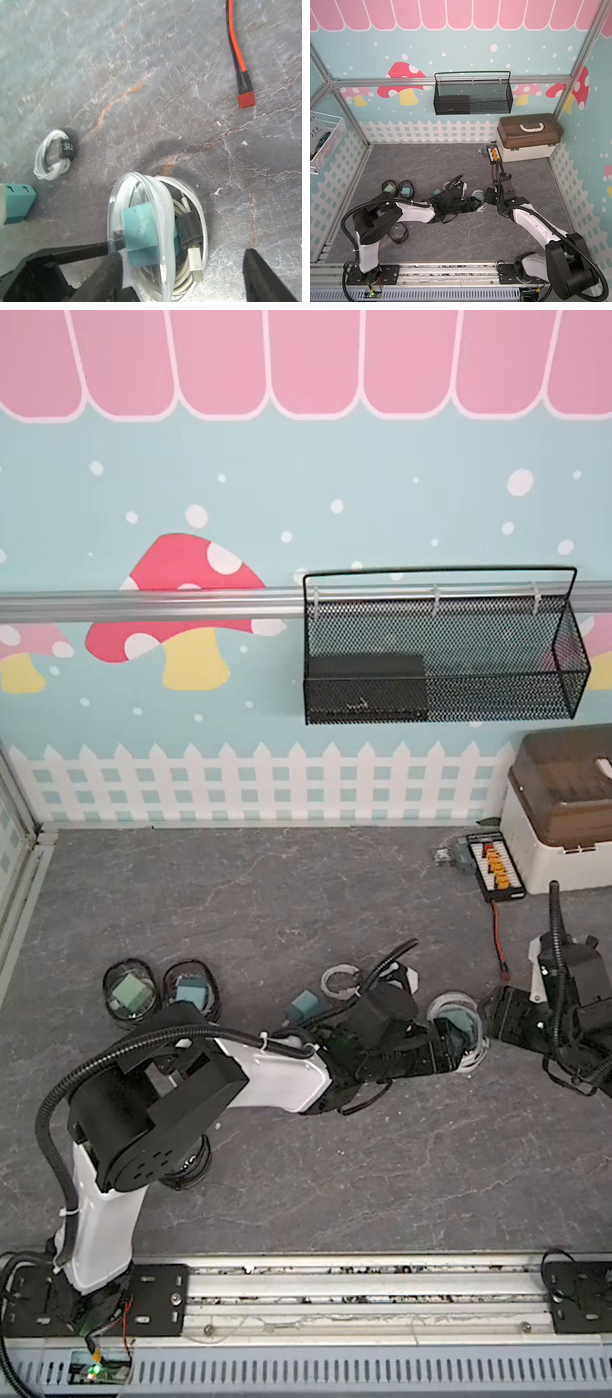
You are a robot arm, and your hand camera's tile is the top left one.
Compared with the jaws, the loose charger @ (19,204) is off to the left.
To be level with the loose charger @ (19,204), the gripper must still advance 13.6 centimetres.
